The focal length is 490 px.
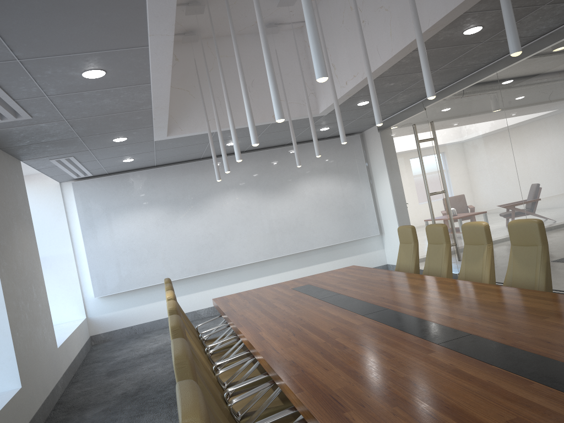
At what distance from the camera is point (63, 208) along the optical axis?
10.3m

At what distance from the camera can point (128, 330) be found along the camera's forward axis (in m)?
10.5

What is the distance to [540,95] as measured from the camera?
6.51m

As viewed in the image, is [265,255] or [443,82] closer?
[443,82]

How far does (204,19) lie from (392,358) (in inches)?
233

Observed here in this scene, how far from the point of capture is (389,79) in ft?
22.7

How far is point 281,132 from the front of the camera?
379 inches

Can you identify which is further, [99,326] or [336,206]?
[336,206]

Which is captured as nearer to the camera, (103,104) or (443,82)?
(103,104)

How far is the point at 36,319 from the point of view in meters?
6.57

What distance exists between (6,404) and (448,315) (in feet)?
14.3

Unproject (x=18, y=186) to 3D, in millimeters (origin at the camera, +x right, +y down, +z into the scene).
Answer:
(-3775, -351, 6996)

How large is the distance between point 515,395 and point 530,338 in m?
0.82

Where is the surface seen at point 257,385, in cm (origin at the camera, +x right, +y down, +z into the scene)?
(-22, 157, 441)

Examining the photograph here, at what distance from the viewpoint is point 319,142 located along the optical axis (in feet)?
37.9

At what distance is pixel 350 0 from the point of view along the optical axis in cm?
653

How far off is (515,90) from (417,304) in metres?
4.18

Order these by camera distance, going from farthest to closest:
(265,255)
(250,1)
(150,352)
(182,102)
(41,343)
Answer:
(265,255) → (150,352) → (182,102) → (250,1) → (41,343)

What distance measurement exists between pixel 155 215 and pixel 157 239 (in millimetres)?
525

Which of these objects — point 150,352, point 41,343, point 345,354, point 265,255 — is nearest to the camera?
point 345,354

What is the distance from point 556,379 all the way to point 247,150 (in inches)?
368

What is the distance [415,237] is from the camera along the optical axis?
6.96 metres

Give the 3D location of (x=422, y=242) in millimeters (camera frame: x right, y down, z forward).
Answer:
(2923, 638, 10187)
